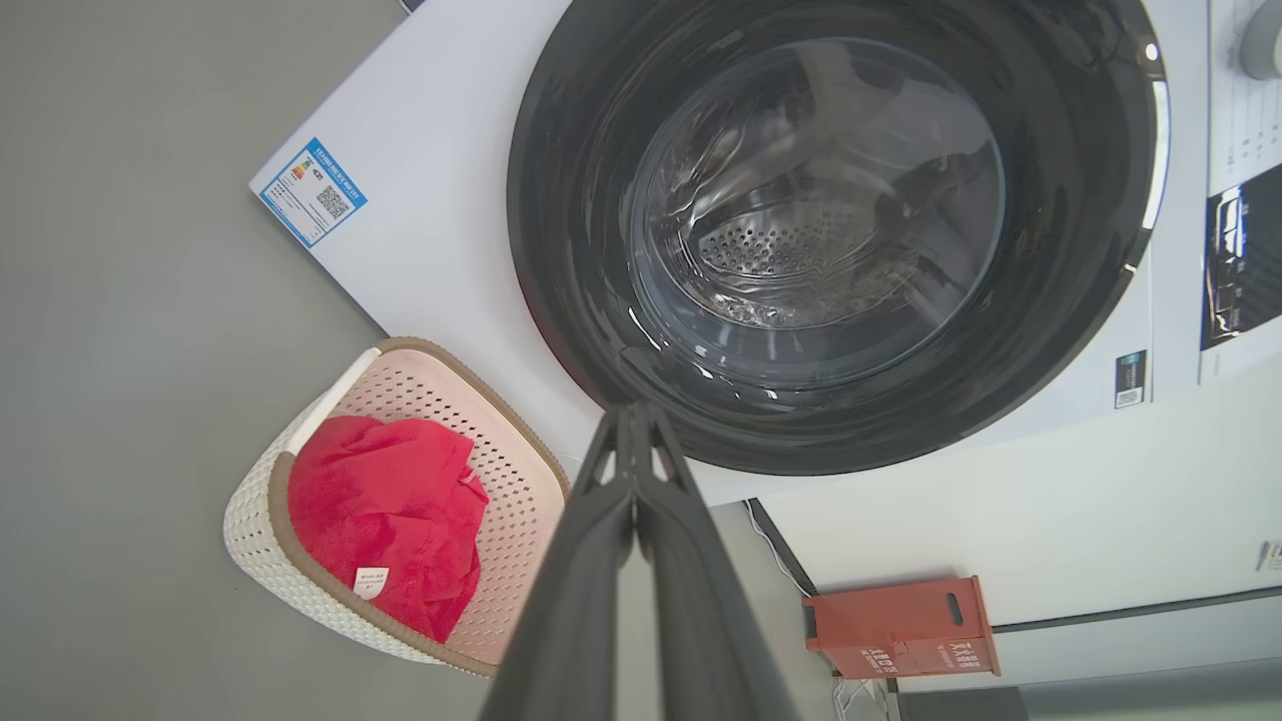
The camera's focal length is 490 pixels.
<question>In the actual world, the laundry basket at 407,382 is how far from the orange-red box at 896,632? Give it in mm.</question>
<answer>1430 millimeters</answer>
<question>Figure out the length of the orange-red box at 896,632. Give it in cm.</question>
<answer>47.0 centimeters</answer>
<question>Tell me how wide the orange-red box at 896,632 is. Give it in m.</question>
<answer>0.255 meters</answer>
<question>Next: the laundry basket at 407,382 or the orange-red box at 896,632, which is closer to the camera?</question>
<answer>The laundry basket</answer>
